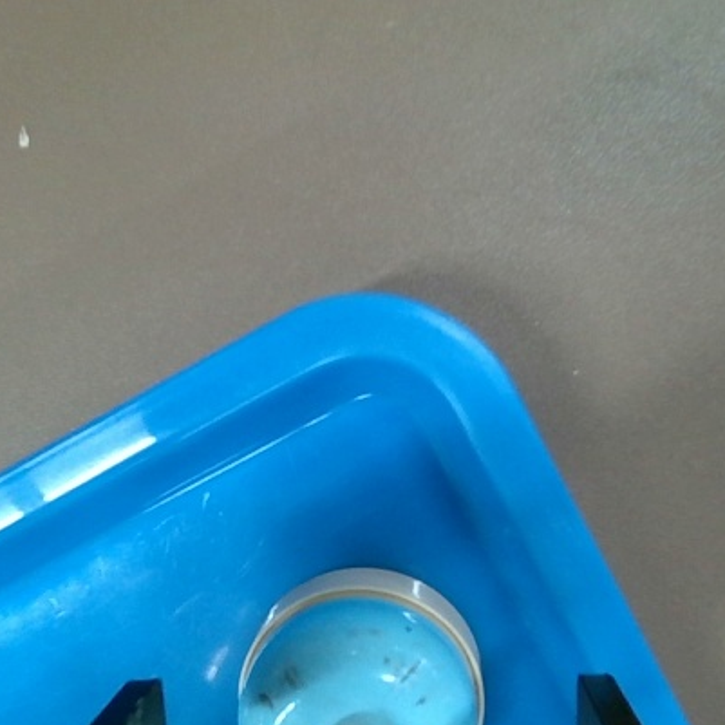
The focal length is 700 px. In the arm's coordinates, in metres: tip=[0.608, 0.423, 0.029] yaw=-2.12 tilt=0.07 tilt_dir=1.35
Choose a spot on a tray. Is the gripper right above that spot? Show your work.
Tray: pixel (358, 433)
Going straight down, the gripper lands at: (370, 689)
Gap right in the image ≈ -0.005 m
Gap up in the image ≈ 0.057 m
Image right, in the arm's axes = (cos(yaw), sin(yaw)) = (cos(-2.12), sin(-2.12)) = (-0.522, -0.853)
Image up, in the arm's axes = (-sin(yaw), cos(yaw)) = (0.853, -0.522)
Move = gap right · image right + gap up · image up = -0.005 · (-0.522, -0.853) + 0.057 · (0.853, -0.522) = (0.051, -0.025) m
Target = tip + move = (0.608, 0.423) + (0.051, -0.025) = (0.659, 0.398) m
Length of the move = √(0.051² + (-0.025)²) = 0.057 m
Lined up (within 0.02 m)? 0.057 ≥ 0.02, so no
